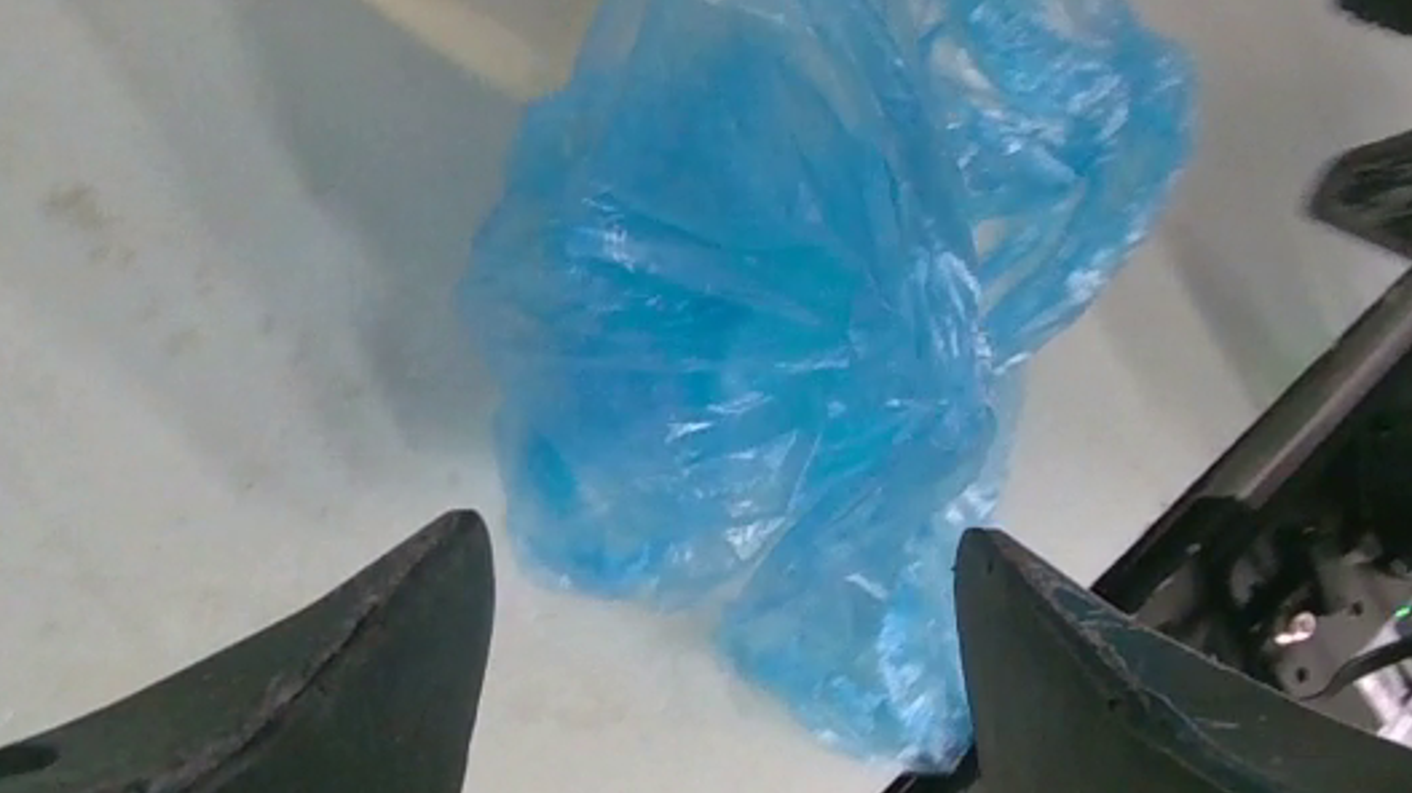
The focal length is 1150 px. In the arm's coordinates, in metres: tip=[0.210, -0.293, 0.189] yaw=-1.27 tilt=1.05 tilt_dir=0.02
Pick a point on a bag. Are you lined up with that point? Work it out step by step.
Bag: pixel (818, 279)
Where the gripper would land if it went straight down: (436, 549)
Offset right in the image ≈ 0.071 m
Offset up in the image ≈ 0.062 m
Image right, in the arm's axes = (cos(yaw), sin(yaw)) = (cos(-1.27), sin(-1.27)) = (0.296, -0.955)
Image up, in the arm's axes = (-sin(yaw), cos(yaw)) = (0.955, 0.296)
Move = offset right × image right + offset up × image up = 0.071 × (0.296, -0.955) + 0.062 × (0.955, 0.296) = (0.080, -0.049) m
Target = tip + move = (0.210, -0.293) + (0.080, -0.049) = (0.290, -0.342) m
Distance to move = √(0.080² + (-0.049)²) = 0.094 m
Lined up (within 0.02 m)? 0.094 ≥ 0.02, so no
